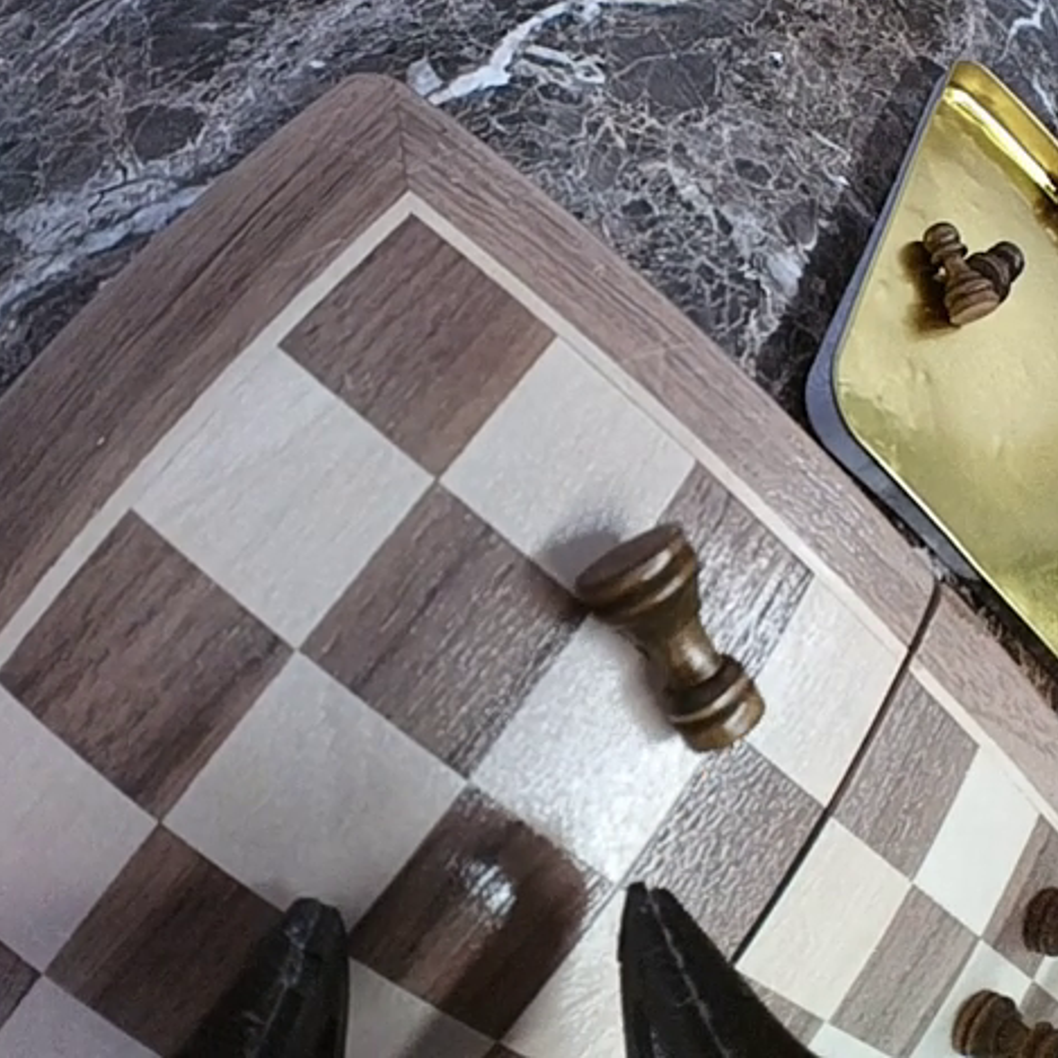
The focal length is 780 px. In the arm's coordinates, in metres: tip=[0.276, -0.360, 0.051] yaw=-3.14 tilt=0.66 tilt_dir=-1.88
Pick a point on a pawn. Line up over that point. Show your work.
Pawn: pixel (644, 589)
Where the gripper would land: (470, 912)
Offset right in the picture ≈ 0.021 m
Offset up in the picture ≈ 0.045 m
Picture right, in the arm's axes = (cos(yaw), sin(yaw)) = (cos(-3.14), sin(-3.14)) = (-1.000, -0.002)
Picture up, in the arm's axes = (-sin(yaw), cos(yaw)) = (0.002, -1.000)
Move = offset right × picture right + offset up × picture up = 0.021 × (-1.000, -0.002) + 0.045 × (0.002, -1.000) = (-0.021, -0.045) m
Target = tip + move = (0.276, -0.360) + (-0.021, -0.045) = (0.255, -0.405) m
Distance to move = √((-0.021)² + (-0.045)²) = 0.050 m
Lined up already (within 0.02 m)? 0.050 ≥ 0.02, so no
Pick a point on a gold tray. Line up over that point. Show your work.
Gold tray: pixel (1018, 427)
Where the gripper would land: (470, 912)
Offset right in the picture ≈ 0.162 m
Offset up in the picture ≈ 0.093 m
Picture right, in the arm's axes = (cos(yaw), sin(yaw)) = (cos(-3.14), sin(-3.14)) = (-1.000, -0.002)
Picture up, in the arm's axes = (-sin(yaw), cos(yaw)) = (0.002, -1.000)
Move = offset right × picture right + offset up × picture up = 0.162 × (-1.000, -0.002) + 0.093 × (0.002, -1.000) = (-0.162, -0.093) m
Target = tip + move = (0.276, -0.360) + (-0.162, -0.093) = (0.114, -0.453) m
Distance to move = √((-0.162)² + (-0.093)²) = 0.187 m
Lined up already (within 0.02 m)? 0.187 ≥ 0.02, so no
